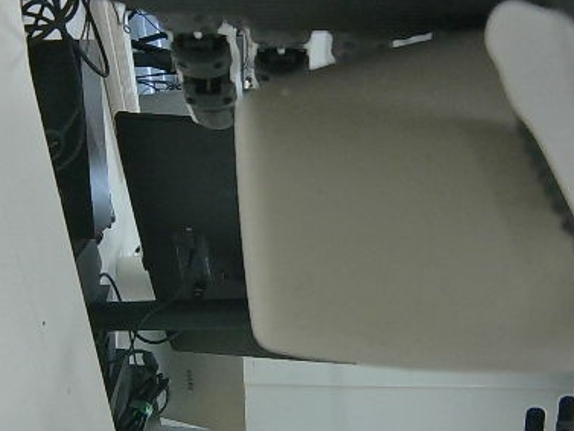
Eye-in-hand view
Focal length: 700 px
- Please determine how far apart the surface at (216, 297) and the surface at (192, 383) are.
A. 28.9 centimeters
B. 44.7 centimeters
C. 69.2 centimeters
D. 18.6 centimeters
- B.
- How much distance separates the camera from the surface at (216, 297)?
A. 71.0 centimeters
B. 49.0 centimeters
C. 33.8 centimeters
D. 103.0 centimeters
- D.
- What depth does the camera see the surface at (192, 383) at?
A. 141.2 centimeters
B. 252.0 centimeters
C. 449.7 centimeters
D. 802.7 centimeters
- A.
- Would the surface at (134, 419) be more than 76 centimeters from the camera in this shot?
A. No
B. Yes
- B.
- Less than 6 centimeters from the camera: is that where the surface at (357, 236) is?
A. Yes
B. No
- B.
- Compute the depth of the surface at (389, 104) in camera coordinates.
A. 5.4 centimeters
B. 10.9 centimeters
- B.
